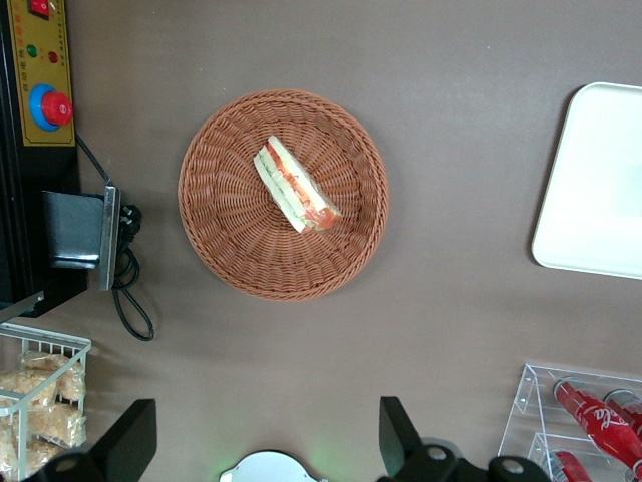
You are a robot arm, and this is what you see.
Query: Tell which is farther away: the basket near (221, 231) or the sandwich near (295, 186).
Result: The basket.
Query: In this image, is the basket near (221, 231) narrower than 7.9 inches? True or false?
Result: False.
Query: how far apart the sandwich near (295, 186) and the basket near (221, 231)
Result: 0.170 meters.
